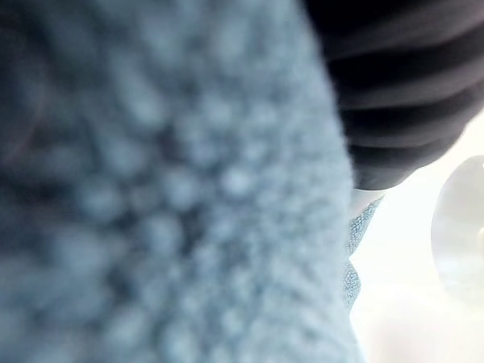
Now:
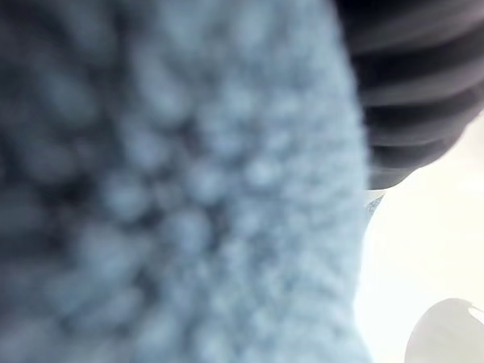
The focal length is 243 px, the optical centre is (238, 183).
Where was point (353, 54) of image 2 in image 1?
on the gripper
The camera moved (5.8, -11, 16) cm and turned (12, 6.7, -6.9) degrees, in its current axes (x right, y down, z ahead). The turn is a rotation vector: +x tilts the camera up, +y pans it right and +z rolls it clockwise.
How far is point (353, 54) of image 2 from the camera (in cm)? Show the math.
In image 1: it moves with the camera, so can't triangulate
Depth by eye ≈ 6.1 cm
